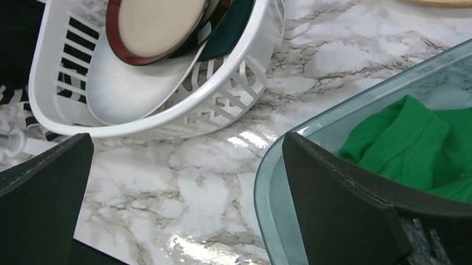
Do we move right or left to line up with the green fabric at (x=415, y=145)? right
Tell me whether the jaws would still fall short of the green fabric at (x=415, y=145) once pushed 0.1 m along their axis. No
